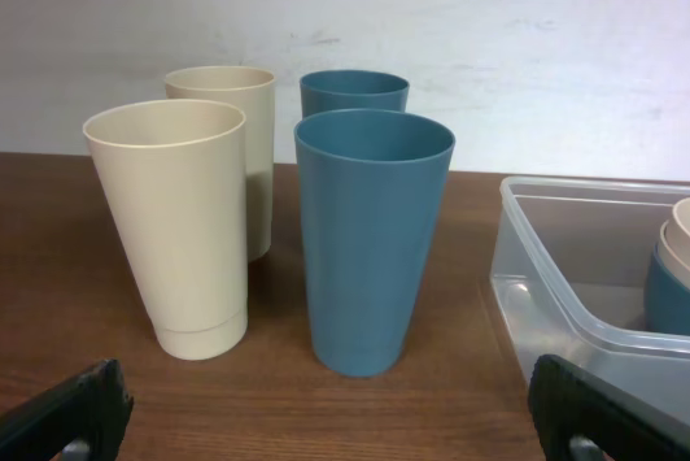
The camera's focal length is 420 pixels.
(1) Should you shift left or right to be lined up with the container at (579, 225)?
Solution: I'd say right.
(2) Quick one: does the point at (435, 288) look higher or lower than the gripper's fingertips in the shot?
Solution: The point at (435, 288) is higher in the shot.
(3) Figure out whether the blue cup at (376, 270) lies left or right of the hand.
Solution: right
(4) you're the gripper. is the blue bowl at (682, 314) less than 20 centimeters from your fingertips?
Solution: no
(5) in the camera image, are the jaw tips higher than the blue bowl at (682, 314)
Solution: No.
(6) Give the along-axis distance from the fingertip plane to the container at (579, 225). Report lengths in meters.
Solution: Looks like 0.259 meters.
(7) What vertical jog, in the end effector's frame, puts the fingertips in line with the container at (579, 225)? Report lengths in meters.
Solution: Move the gripper 0.084 meters down.
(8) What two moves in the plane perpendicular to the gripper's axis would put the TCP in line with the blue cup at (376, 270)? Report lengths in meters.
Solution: The gripper should go 0.025 meters right and 0.053 meters down.
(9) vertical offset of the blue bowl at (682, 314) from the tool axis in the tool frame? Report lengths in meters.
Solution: Move the gripper 0.105 meters down.
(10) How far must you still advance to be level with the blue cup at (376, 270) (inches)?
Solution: Approximately 5.3 inches.
